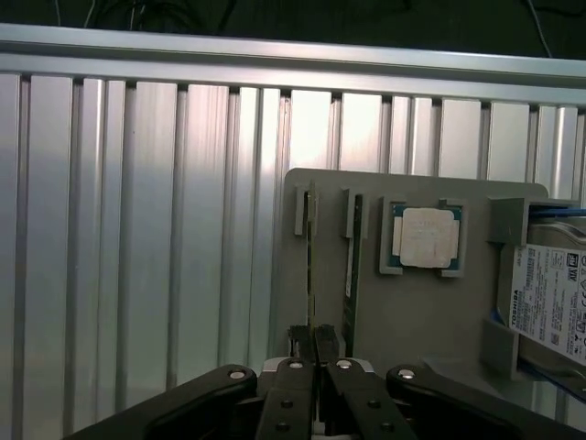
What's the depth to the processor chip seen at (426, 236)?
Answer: Roughly 26 centimeters
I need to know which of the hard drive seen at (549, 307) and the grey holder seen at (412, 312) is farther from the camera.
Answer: The grey holder
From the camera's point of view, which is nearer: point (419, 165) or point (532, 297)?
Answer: Point (532, 297)
